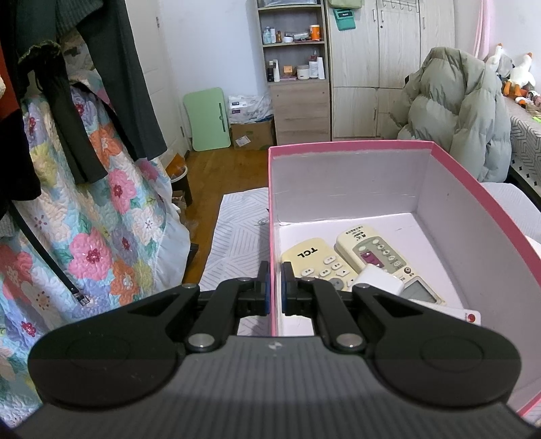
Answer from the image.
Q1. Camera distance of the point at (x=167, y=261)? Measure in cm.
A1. 101.5 cm.

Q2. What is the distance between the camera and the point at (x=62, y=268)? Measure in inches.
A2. 19.6 in.

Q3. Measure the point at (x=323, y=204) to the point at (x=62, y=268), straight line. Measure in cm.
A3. 68.3 cm.

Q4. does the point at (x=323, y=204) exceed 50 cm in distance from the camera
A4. No.

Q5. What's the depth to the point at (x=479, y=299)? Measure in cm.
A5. 18.2 cm.

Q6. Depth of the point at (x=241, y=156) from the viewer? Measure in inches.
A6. 85.7 in.

